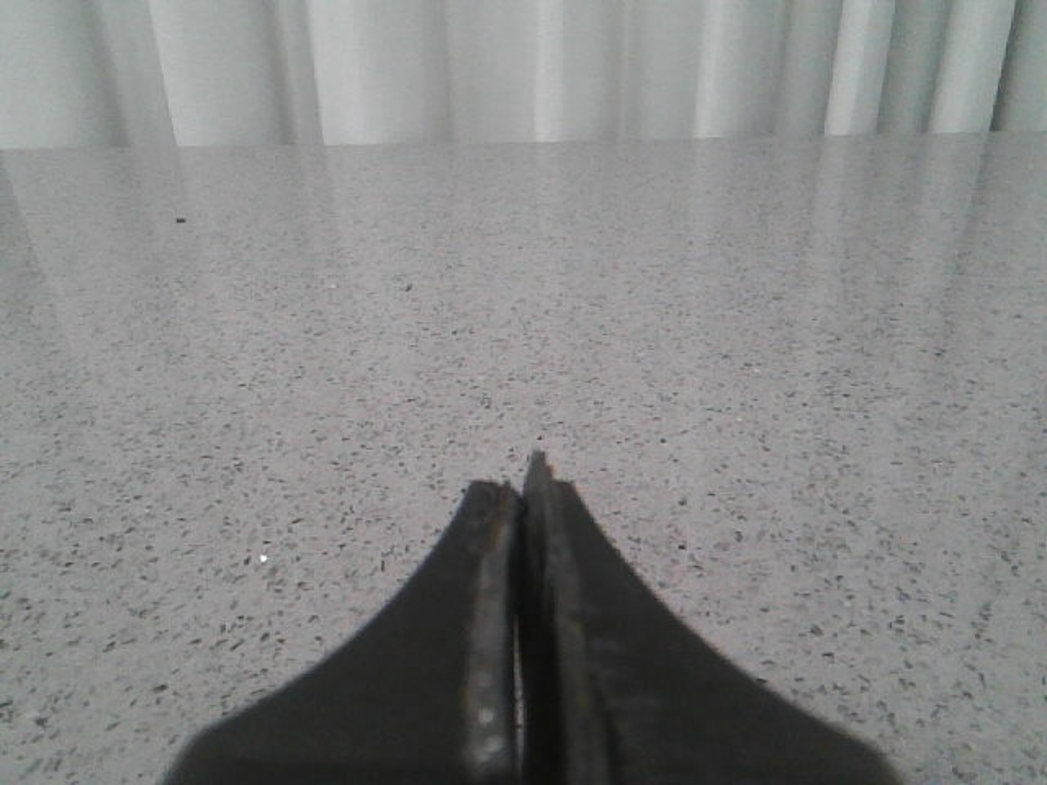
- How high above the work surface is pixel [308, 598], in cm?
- roughly 0.0 cm
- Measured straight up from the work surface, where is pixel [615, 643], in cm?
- roughly 8.9 cm
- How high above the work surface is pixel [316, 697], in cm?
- roughly 9.4 cm
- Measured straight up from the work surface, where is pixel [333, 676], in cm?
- roughly 9.3 cm
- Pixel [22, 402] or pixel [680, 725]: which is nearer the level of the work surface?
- pixel [22, 402]
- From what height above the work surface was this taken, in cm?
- roughly 14.7 cm
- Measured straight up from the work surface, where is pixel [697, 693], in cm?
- roughly 9.1 cm
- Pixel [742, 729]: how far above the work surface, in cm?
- roughly 9.3 cm
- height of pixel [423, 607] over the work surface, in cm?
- roughly 8.7 cm
